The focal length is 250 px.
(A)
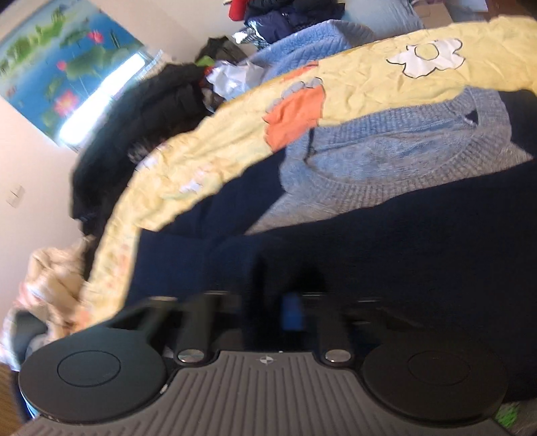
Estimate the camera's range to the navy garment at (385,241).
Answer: 12.3 cm
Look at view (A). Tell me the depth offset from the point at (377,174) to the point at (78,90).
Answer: 122.6 cm
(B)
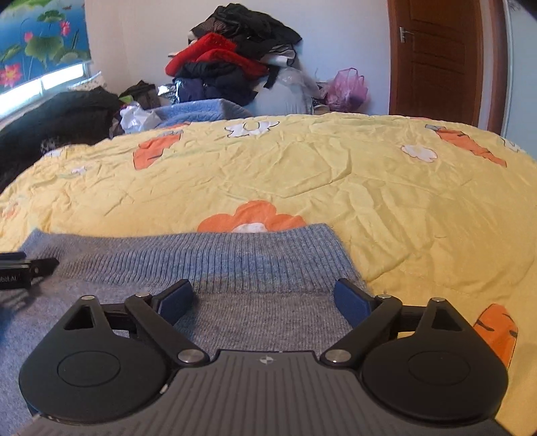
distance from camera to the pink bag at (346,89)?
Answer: 153.9 cm
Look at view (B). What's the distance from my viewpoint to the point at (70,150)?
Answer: 51.5 cm
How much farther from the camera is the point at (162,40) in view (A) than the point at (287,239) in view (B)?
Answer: 163.9 cm
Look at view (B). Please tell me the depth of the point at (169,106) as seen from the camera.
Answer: 74.2 cm
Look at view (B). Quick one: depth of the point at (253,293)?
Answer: 15.0 cm
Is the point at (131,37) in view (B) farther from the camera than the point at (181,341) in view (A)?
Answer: yes
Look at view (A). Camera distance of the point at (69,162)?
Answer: 145.8 cm
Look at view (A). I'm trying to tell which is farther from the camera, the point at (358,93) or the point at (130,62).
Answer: the point at (130,62)
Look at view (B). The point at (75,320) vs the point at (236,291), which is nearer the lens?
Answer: the point at (75,320)
